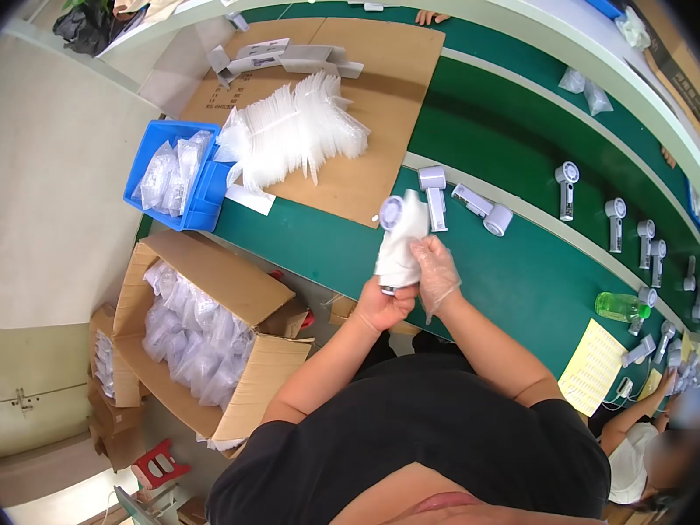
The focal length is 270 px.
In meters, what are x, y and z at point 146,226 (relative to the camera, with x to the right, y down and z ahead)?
(-1.423, -0.267, 1.486)

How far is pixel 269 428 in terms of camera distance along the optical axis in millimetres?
317

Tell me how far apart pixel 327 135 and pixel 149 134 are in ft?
2.086

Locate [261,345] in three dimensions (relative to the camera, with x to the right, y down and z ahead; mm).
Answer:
(-196, 186, 561)

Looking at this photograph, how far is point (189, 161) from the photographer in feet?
1.830

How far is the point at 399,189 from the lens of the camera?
467mm

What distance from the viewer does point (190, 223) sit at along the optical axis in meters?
0.620

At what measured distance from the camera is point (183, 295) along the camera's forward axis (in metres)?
0.733

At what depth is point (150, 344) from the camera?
711mm

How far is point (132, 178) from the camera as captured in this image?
0.653 m

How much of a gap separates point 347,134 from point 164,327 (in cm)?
83.1

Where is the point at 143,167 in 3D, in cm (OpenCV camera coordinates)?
(-67.7, -32.1, 65.7)

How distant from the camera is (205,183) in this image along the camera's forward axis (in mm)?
609

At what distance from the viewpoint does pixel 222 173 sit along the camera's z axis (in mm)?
659
